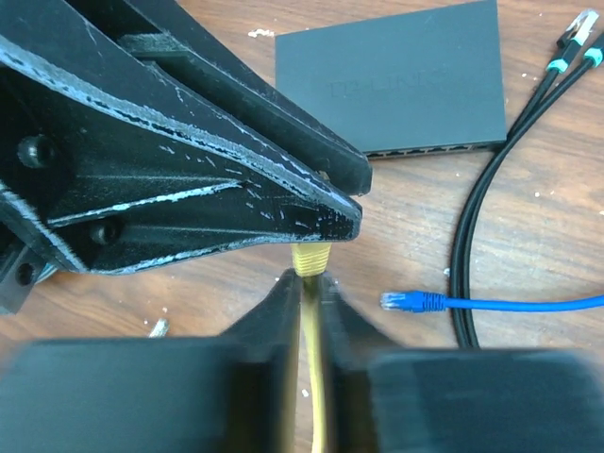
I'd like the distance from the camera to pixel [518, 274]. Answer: 25.5cm
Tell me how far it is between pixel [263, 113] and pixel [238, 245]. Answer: 3.7cm
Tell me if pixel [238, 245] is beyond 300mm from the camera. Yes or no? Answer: no
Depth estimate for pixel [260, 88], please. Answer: 9.5cm
